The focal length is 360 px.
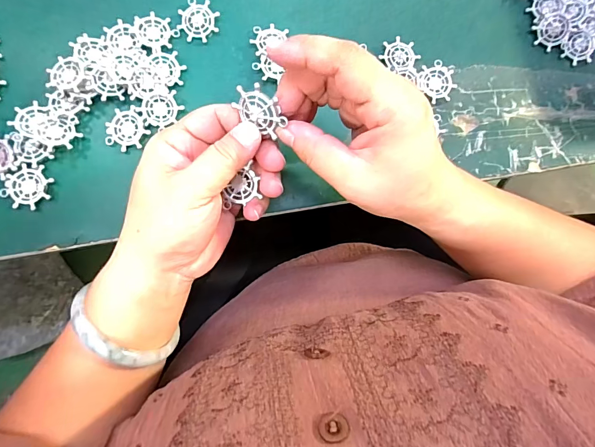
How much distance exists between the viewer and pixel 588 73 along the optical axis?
298 mm

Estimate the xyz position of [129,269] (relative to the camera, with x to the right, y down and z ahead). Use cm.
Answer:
(-9.3, 2.5, 20.6)

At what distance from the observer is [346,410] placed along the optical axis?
0.536ft

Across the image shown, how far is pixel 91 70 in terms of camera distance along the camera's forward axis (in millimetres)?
267

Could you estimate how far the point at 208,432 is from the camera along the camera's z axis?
16.4 cm

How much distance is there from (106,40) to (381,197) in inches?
9.60

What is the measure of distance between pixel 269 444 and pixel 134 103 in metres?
0.24

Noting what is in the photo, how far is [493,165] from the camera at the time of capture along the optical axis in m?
0.29

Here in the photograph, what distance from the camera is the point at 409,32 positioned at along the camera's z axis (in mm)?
290

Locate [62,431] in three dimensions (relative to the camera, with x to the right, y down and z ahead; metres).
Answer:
(-0.134, 0.118, 0.218)

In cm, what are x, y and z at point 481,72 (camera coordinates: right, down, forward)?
(15.5, -12.6, 29.4)

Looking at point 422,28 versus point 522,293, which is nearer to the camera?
point 522,293

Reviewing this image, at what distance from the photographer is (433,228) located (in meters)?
0.22

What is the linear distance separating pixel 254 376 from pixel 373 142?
0.433 feet

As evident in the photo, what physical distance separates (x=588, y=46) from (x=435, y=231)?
23.3 centimetres

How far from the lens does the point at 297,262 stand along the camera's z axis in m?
0.36

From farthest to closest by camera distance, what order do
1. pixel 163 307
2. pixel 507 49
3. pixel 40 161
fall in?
pixel 507 49
pixel 40 161
pixel 163 307

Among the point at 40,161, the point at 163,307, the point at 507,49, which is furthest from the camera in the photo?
the point at 507,49

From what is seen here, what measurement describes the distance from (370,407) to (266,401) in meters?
0.05

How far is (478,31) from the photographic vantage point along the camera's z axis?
296mm

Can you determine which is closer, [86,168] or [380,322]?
[380,322]

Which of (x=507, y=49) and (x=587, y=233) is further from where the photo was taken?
(x=507, y=49)

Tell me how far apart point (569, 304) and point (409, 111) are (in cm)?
14.4
